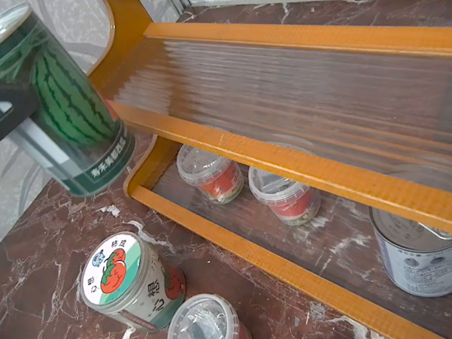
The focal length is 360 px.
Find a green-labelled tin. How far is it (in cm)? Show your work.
Position in the image: (74, 135)
Opposite edges: (11, 137), (80, 68)
Apparent size = sqrt((80 - 11)^2 + (137 - 68)^2) = 98 px
True size: about 6.7 cm
Depth = focal length * true size / apparent size = 360 * 6.7 / 98 = 24.6 cm
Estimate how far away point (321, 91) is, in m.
0.295
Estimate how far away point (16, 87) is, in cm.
23.3
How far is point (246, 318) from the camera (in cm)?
39.1
